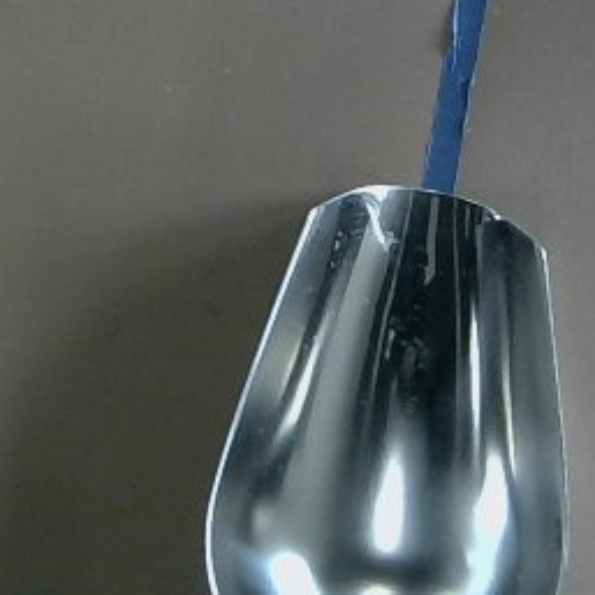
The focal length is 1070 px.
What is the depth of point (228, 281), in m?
0.34
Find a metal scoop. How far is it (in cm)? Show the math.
Pixel: (390, 501)
Opposite edges: (221, 465), (563, 465)
Apparent size = 563 − 221 = 342 px
Physical size ≈ 9.5 cm
Distance from the camera = focal length × physical size ÷ apparent size = 1070 × 9.5 ÷ 342 = 29.7 cm
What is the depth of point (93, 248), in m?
0.34
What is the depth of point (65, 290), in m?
0.34
